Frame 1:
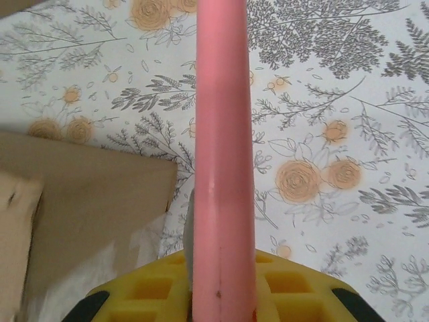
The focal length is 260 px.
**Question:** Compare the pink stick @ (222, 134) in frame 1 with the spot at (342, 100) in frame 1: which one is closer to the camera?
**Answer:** pink stick @ (222, 134) in frame 1

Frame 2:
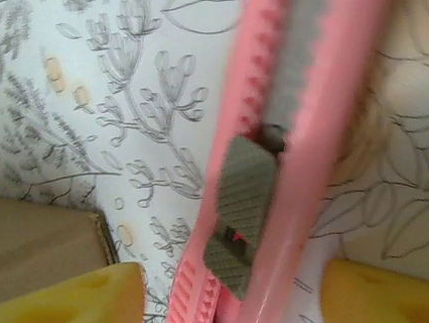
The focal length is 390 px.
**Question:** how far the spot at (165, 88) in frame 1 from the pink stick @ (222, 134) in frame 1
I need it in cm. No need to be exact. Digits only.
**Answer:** 22

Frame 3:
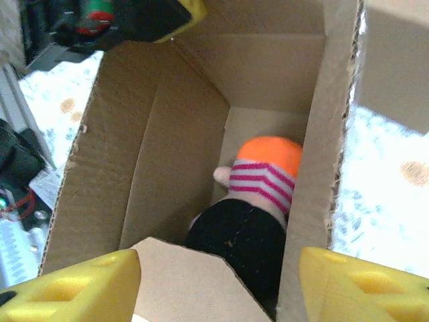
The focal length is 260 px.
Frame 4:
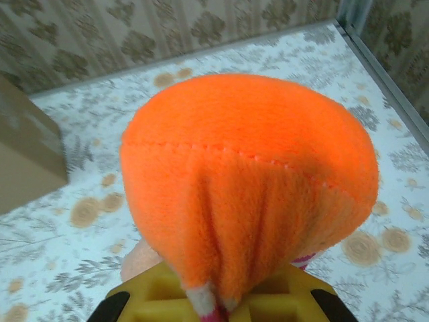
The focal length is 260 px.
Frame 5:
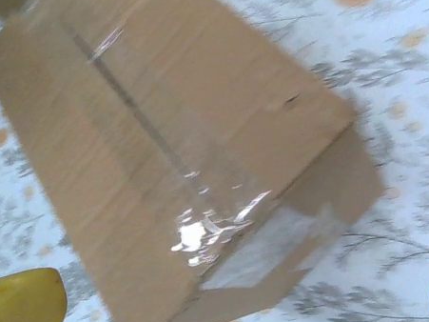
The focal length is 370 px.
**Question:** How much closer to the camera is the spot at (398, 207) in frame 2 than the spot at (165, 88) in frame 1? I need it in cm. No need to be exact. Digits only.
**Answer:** 18

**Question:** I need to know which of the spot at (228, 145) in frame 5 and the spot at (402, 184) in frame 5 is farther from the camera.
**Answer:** spot at (402, 184) in frame 5

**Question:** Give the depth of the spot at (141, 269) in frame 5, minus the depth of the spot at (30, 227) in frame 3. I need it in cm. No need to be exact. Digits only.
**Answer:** -24

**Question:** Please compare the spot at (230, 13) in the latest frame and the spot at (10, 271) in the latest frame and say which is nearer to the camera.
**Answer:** spot at (230, 13) in the latest frame

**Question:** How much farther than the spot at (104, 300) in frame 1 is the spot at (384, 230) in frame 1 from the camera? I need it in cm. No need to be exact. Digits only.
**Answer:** 17

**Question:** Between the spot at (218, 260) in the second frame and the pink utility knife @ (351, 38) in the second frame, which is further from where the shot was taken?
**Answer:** spot at (218, 260) in the second frame

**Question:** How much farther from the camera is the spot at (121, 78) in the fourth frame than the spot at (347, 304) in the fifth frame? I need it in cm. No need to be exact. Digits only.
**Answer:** 24

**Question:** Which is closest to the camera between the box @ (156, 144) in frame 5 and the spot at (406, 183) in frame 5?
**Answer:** box @ (156, 144) in frame 5

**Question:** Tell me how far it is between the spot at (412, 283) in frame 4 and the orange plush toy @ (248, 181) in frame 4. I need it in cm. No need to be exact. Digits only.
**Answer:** 33

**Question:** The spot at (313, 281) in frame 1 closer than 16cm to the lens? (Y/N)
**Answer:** Y

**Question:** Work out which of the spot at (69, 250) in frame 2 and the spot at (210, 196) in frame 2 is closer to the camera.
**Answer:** spot at (210, 196) in frame 2

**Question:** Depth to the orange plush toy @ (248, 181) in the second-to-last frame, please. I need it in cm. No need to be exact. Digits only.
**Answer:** 5

